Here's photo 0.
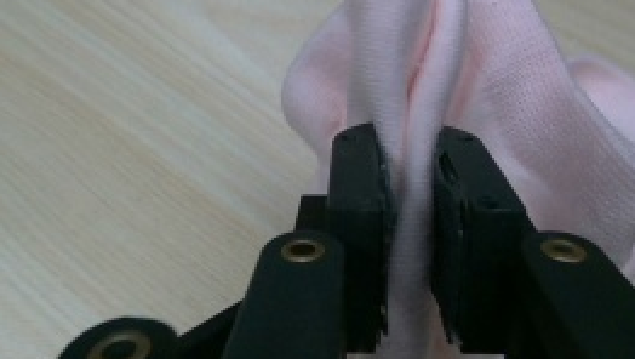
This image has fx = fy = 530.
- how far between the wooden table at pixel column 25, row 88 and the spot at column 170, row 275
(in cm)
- 8.5 centimetres
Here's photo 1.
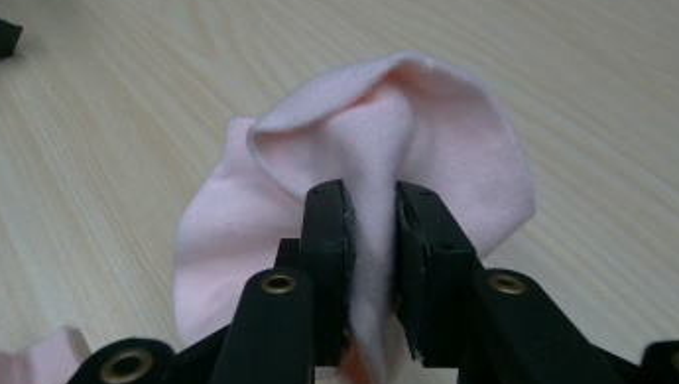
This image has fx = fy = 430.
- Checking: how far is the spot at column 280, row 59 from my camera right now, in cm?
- 26.2 centimetres
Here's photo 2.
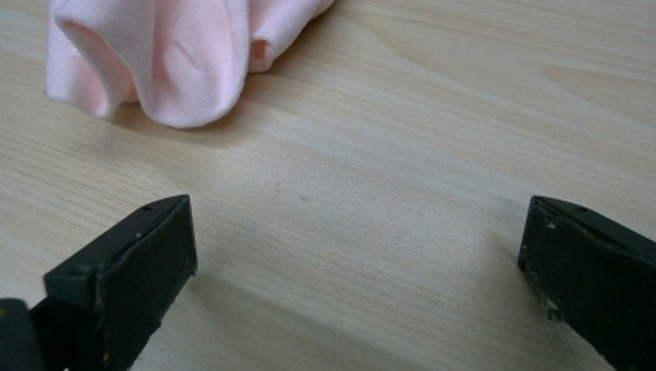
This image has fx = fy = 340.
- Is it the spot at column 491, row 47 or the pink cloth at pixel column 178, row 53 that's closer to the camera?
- the pink cloth at pixel column 178, row 53
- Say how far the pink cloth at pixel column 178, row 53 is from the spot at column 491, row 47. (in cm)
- 12.1 centimetres
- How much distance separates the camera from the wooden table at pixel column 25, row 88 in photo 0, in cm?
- 18.3 centimetres
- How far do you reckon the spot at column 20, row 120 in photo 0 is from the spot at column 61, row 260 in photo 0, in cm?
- 5.2 centimetres
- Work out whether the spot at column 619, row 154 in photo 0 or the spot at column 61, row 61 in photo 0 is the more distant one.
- the spot at column 61, row 61 in photo 0
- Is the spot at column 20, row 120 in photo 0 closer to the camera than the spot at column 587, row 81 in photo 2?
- nope
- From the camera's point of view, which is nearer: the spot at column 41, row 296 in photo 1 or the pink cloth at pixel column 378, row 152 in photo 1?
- the pink cloth at pixel column 378, row 152 in photo 1
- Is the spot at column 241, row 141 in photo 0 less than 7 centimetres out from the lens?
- nope
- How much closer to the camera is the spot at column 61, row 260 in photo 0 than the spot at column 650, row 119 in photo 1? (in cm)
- 7.9 centimetres
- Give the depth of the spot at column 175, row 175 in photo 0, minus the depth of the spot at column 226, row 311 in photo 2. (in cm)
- 7.2 centimetres
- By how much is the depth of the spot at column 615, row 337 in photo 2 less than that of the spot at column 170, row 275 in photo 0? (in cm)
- 9.7 centimetres
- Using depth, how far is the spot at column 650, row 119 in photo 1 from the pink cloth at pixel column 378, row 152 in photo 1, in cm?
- 22.3 centimetres
